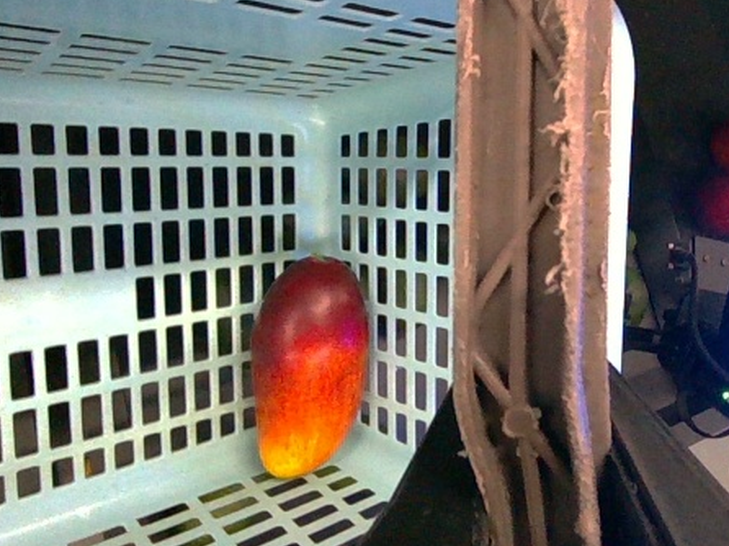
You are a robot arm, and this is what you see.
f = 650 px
For the mango at (311, 355), the width is 5.9 cm.
The mango at (311, 355) sits 33.0 cm from the camera.
The span of the mango at (311, 355) along its longest direction is 11.4 cm.
The handle at (535, 159) sits 7.3 cm from the camera.
